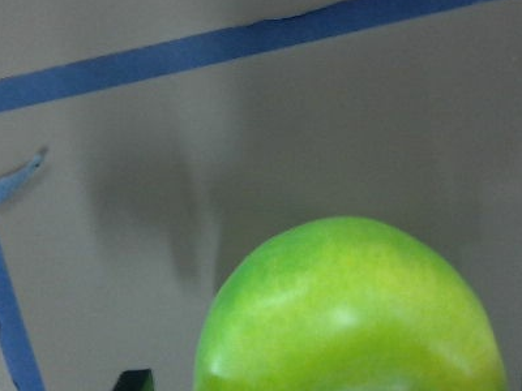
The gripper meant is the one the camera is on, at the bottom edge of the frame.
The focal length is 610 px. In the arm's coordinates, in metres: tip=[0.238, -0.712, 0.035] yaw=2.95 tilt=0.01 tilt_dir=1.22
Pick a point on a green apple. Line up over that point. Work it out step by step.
Green apple: at (350, 357)
Going straight down, the gripper lands at: (335, 380)
Gap right in the picture ≈ 0.002 m
Gap up in the picture ≈ 0.015 m
Picture right, in the arm's axes = (cos(yaw), sin(yaw)) = (cos(2.95), sin(2.95)) = (-0.982, 0.190)
Picture up, in the arm's axes = (-sin(yaw), cos(yaw)) = (-0.190, -0.982)
Move = gap right * picture right + gap up * picture up = 0.002 * (-0.982, 0.190) + 0.015 * (-0.190, -0.982) = (-0.005, -0.014) m
Goal = tip + move = (0.238, -0.712) + (-0.005, -0.014) = (0.233, -0.726) m
Distance to move = sqrt((-0.005)^2 + (-0.014)^2) = 0.015 m
Lined up before the move (within 0.02 m)? 0.015 < 0.02, so yes
